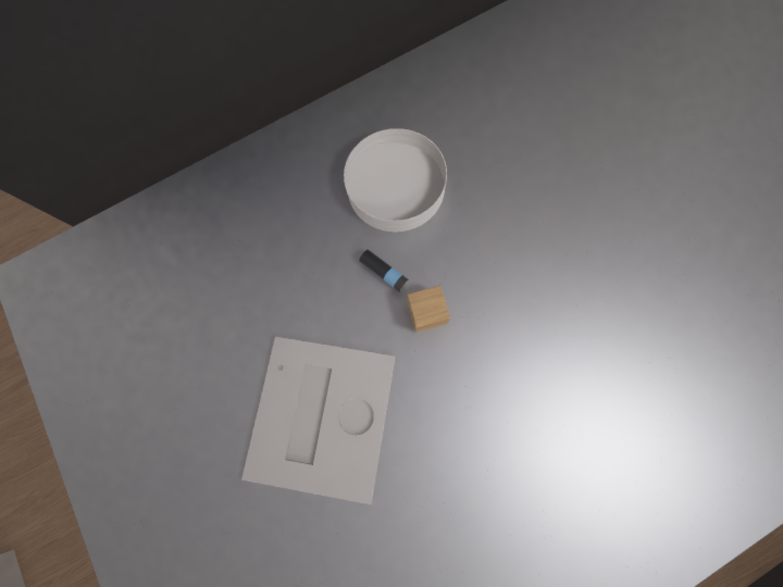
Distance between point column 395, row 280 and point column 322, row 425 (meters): 0.203
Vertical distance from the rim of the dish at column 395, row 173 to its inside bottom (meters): 0.033
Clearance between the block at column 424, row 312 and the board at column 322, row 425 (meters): 0.041
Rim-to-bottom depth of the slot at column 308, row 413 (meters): 0.007
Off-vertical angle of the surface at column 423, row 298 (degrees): 90
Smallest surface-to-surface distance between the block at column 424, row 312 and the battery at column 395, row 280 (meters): 0.015
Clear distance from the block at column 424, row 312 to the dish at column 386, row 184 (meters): 0.098
